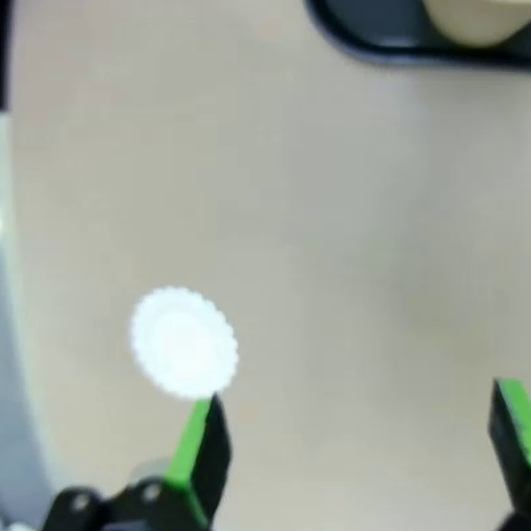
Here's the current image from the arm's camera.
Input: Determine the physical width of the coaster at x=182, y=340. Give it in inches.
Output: 4.1 in.
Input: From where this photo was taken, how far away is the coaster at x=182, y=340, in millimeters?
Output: 389 mm.
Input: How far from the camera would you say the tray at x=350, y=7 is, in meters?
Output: 0.303 m.
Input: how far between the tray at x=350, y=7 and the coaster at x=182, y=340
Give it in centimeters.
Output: 29.0 cm.
